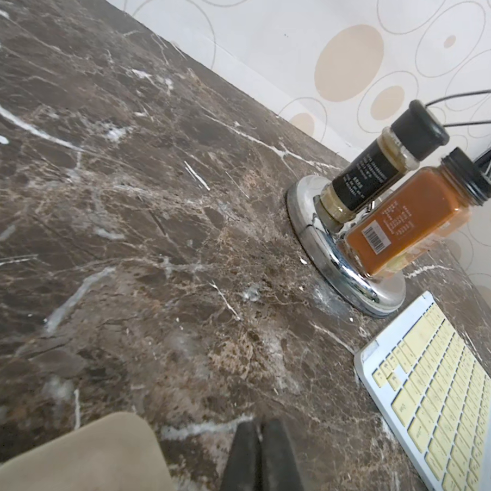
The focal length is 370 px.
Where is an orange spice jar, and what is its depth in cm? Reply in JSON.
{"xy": [426, 207], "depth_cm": 26.5}
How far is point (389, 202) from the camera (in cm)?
28.3
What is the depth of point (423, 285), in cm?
46.4
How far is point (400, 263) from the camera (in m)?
0.293
